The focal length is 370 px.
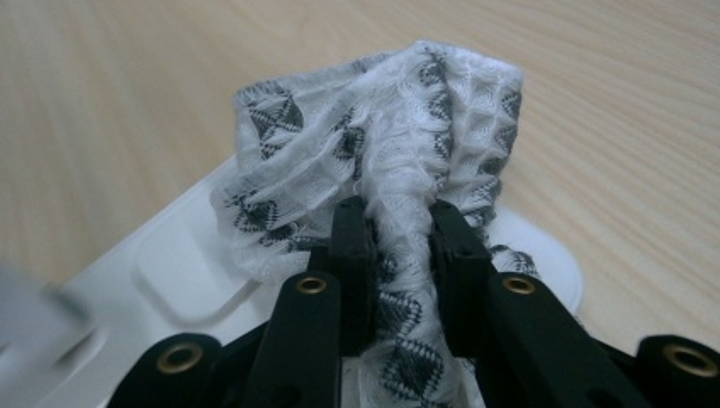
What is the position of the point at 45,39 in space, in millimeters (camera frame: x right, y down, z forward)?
(-178, -93, 208)

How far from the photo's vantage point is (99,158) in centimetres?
15.9

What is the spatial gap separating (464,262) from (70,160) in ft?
0.566

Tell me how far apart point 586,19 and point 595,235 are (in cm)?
15.3

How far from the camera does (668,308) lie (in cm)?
12.1

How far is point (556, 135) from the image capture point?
16.5 centimetres

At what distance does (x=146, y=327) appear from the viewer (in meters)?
0.119

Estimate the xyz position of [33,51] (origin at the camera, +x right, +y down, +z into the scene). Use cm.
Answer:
(-18.0, -8.3, 20.2)

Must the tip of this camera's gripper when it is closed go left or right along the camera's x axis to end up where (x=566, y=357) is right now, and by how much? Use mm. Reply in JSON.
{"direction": "right", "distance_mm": 19}

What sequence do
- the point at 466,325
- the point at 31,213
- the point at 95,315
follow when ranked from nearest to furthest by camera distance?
the point at 466,325 → the point at 95,315 → the point at 31,213

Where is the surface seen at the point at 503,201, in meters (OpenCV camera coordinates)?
(0.057, -0.001, 0.145)

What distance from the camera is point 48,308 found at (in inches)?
4.82

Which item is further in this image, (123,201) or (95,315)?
(123,201)

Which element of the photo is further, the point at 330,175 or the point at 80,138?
the point at 80,138

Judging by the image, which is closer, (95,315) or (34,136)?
(95,315)

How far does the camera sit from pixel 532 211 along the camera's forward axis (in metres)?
0.142

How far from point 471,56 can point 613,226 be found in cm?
9.3

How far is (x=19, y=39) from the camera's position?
0.208 metres

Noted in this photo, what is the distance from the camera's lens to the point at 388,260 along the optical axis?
78mm

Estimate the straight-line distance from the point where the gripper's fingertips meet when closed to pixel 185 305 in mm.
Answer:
73

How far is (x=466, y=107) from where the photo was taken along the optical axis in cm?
9.4

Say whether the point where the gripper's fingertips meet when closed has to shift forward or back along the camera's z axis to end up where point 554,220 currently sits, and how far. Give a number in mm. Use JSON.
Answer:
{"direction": "forward", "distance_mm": 28}

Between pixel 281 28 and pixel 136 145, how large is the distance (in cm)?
10.6

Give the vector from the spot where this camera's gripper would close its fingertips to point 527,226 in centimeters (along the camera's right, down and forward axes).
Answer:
(5.4, 0.2, 2.6)

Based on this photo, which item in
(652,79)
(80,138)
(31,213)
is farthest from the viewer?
(652,79)

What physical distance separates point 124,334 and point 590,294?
15.4 centimetres

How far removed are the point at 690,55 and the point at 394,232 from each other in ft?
0.733
